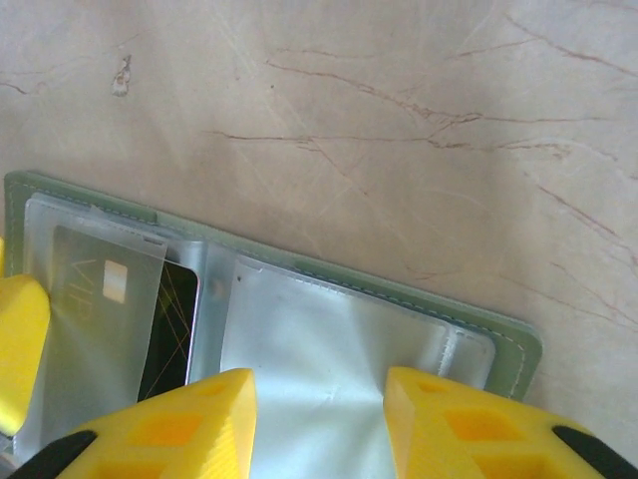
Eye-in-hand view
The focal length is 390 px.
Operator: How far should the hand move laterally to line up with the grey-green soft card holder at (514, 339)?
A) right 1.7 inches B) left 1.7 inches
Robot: A)
